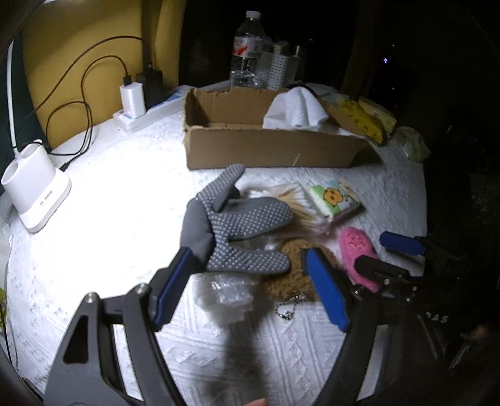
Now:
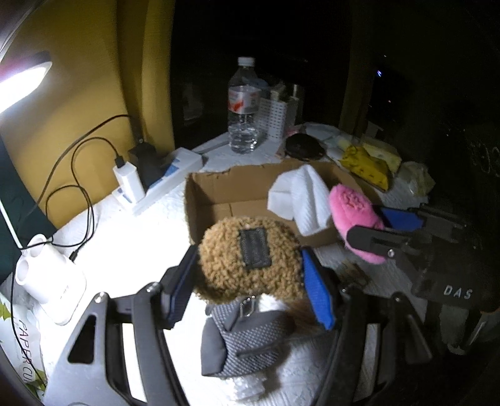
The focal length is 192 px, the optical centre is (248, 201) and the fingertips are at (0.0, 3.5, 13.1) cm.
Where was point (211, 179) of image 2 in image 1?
[211, 96]
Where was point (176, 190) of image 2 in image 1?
[175, 114]
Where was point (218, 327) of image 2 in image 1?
[206, 206]
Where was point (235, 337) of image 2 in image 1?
[225, 219]
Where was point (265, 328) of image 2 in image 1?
[259, 212]
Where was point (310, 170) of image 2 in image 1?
[304, 91]
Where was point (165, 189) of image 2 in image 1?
[165, 112]
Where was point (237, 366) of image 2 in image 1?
[227, 255]
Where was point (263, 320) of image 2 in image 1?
[257, 205]
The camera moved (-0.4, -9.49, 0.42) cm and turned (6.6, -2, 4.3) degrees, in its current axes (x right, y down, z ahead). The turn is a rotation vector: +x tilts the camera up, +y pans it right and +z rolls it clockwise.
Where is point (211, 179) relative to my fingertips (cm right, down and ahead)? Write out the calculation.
Same point in image 1: (211, 96)
Lens distortion: too large to triangulate
Depth by eye: about 28.2 cm
Right of the camera = (x - centre x) * depth / focal length = (211 - 248) * 28.2 / 192 = -5.4 cm
Down from the camera = (y - centre y) * depth / focal length = (179 - 201) * 28.2 / 192 = -3.2 cm
Offset = (right, down, depth) - fingertips = (-5.4, -3.2, 28.2) - (0.0, 3.5, 13.1) = (-5.4, -6.7, 15.1) cm
Between the fingers? no
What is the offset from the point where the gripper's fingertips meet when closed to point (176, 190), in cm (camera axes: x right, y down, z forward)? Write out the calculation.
Same point in image 1: (175, 114)
Lens distortion: too large to triangulate
Depth by eye: about 33.8 cm
Right of the camera: about -13.4 cm
Down from the camera: about -2.1 cm
Offset = (right, down, depth) - fingertips = (-13.4, -2.1, 33.8) - (0.0, 3.5, 13.1) = (-13.4, -5.6, 20.7) cm
Between the fingers? no
